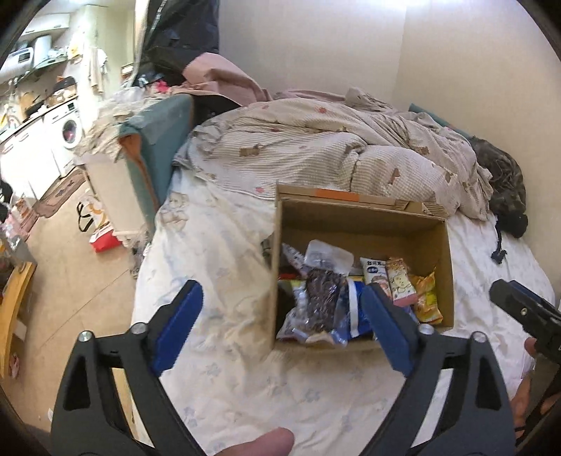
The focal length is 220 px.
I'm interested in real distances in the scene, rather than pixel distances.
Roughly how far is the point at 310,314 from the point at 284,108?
632 mm

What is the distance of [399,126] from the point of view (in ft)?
2.06

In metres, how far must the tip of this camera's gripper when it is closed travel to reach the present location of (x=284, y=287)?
0.17

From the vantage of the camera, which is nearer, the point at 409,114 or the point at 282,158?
the point at 282,158

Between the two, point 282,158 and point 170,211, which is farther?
point 282,158

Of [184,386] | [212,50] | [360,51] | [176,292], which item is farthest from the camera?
[360,51]

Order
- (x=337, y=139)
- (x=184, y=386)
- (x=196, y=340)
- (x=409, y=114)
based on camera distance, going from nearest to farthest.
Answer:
(x=184, y=386) < (x=196, y=340) < (x=337, y=139) < (x=409, y=114)

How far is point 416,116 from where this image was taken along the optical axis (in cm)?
94.6

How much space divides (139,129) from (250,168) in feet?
1.09

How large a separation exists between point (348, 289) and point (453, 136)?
0.87 meters

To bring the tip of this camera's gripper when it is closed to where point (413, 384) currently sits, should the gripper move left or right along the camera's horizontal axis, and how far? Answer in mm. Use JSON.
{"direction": "right", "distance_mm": 40}

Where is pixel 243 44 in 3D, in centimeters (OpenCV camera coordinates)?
(-26.5, -125.8, 109.5)

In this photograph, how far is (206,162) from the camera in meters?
0.61

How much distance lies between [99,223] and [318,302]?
1258mm

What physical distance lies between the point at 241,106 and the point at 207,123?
0.532 ft

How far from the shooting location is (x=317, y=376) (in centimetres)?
24.7

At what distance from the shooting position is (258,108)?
0.66m

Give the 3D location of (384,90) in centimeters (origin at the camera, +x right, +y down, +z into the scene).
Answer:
(85.9, -112.2, 139.8)

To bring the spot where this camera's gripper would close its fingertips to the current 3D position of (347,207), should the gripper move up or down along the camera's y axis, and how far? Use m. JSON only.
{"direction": "up", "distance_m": 0.058}

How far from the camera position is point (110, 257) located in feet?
2.78

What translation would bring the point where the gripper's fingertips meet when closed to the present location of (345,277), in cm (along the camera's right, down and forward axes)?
(8.9, 4.0, 15.8)

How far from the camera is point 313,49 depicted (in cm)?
116.7

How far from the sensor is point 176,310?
8.0cm

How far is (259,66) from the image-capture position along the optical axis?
123.3cm

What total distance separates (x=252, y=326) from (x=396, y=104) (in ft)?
6.28

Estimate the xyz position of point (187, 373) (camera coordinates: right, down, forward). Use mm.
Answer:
(-131, 208, 227)
